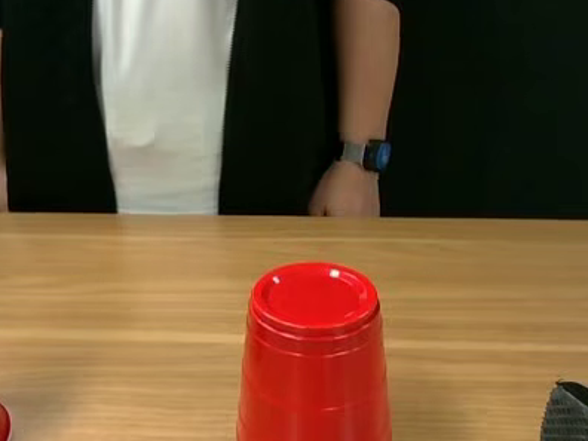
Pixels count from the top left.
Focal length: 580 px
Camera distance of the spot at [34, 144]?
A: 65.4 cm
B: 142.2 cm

A: 65.4 cm

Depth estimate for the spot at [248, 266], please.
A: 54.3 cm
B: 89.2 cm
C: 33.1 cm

A: 54.3 cm

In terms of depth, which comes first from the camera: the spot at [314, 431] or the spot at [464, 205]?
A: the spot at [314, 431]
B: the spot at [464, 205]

A: the spot at [314, 431]

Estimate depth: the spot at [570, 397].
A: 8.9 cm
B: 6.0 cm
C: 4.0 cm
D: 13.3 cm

A: 8.9 cm

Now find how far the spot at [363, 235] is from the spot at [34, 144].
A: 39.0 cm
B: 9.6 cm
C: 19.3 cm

A: 39.0 cm

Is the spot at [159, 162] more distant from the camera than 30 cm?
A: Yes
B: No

A: Yes

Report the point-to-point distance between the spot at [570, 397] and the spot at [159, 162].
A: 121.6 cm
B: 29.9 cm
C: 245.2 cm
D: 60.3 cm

D: 60.3 cm

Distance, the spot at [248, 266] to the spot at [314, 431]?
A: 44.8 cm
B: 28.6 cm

B: 28.6 cm

